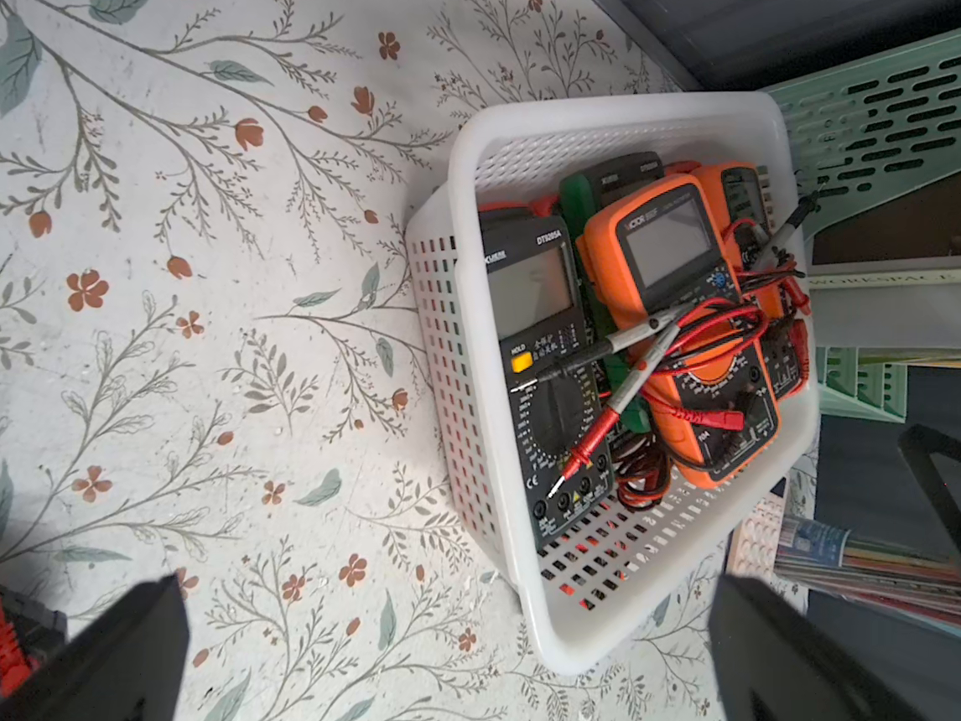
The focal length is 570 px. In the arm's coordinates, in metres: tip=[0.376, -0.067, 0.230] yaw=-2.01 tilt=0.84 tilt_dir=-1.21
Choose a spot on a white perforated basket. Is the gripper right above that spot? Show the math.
White perforated basket: pixel (437, 352)
Spot straight below the gripper: (163, 442)
Error right in the image ~ 0.140 m
Error up in the image ~ 0.038 m
Image right, in the arm's axes = (cos(yaw), sin(yaw)) = (cos(-2.01), sin(-2.01)) = (-0.425, -0.905)
Image up, in the arm's axes = (-sin(yaw), cos(yaw)) = (0.905, -0.425)
Move = error right * image right + error up * image up = 0.140 * (-0.425, -0.905) + 0.038 * (0.905, -0.425) = (-0.025, -0.143) m
Goal = tip + move = (0.376, -0.067) + (-0.025, -0.143) = (0.351, -0.210) m
Distance to move = sqrt((-0.025)**2 + (-0.143)**2) = 0.145 m
Lined up (within 0.02 m)? 0.145 >= 0.02, so no
